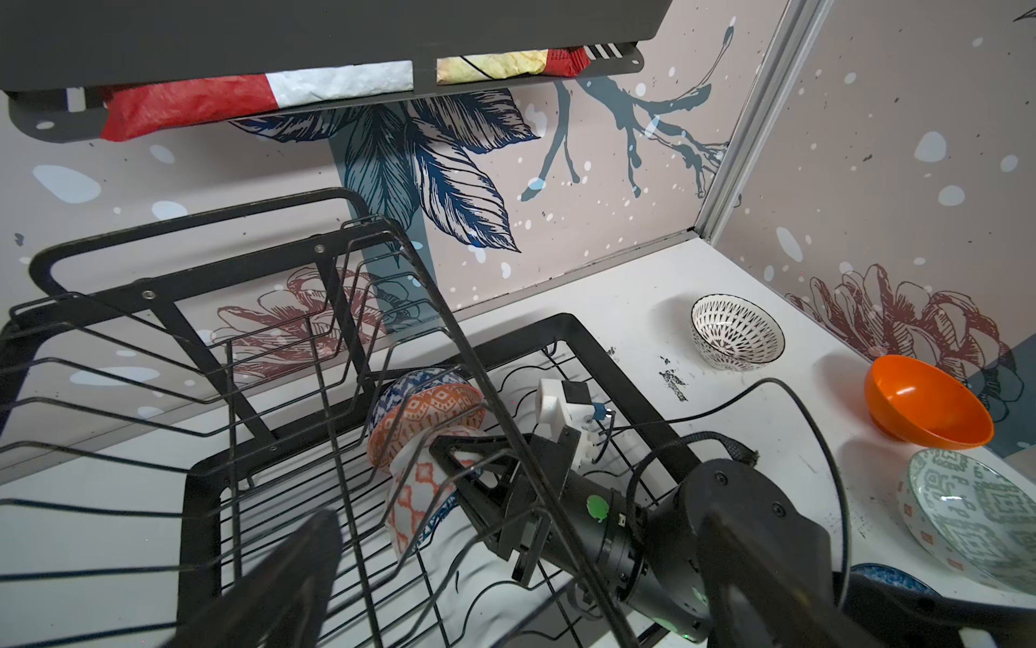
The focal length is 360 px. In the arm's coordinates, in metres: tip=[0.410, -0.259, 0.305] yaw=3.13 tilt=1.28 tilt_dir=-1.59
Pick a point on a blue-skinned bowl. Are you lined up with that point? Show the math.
Blue-skinned bowl: pixel (421, 383)
Where the gripper would land if it went straight down: below the image
Offset right in the image ≈ -0.077 m
Offset up in the image ≈ 0.171 m
Image right, in the arm's axes = (cos(yaw), sin(yaw)) = (cos(3.13), sin(3.13)) = (-1.000, 0.012)
Image up, in the arm's axes = (-sin(yaw), cos(yaw)) = (-0.012, -1.000)
Move = offset right × image right + offset up × image up = -0.077 × (-1.000, 0.012) + 0.171 × (-0.012, -1.000) = (0.075, -0.172) m
New position = tip + move = (0.410, -0.259) + (0.075, -0.172) = (0.485, -0.431) m
Length of the move = √(0.075² + (-0.172)²) = 0.188 m
Lined up (within 0.02 m)? 0.188 ≥ 0.02, so no
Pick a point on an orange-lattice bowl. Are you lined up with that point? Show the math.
Orange-lattice bowl: pixel (411, 506)
Where the gripper would land if it went straight down: below the image
Offset right in the image ≈ -0.068 m
Offset up in the image ≈ 0.072 m
Image right, in the arm's axes = (cos(yaw), sin(yaw)) = (cos(3.13), sin(3.13)) = (-1.000, 0.012)
Image up, in the arm's axes = (-sin(yaw), cos(yaw)) = (-0.012, -1.000)
Move = offset right × image right + offset up × image up = -0.068 × (-1.000, 0.012) + 0.072 × (-0.012, -1.000) = (0.067, -0.073) m
New position = tip + move = (0.410, -0.259) + (0.067, -0.073) = (0.477, -0.332) m
Length of the move = √(0.067² + (-0.073)²) = 0.099 m
Lined up (within 0.02 m)? 0.099 ≥ 0.02, so no
